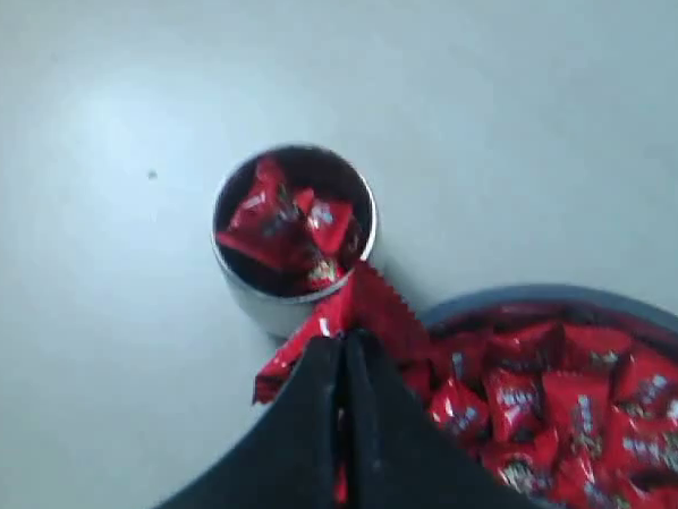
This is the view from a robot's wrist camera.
1. How long would a straight line from the surface at (6, 50) to the surface at (209, 246) be?
About 7.6 inches.
2. Say whether the surface at (324, 226) sits closer to the lens than the surface at (457, 212) does.
Yes.
3. Distance from camera to the surface at (352, 378): does it exceed 3 inches?
Yes.
4. which is nearer, the surface at (209, 246) or the surface at (319, 229)
The surface at (319, 229).
5. Which of these is closer to the viewer: the surface at (246, 281) or the surface at (6, 50)?
The surface at (246, 281).
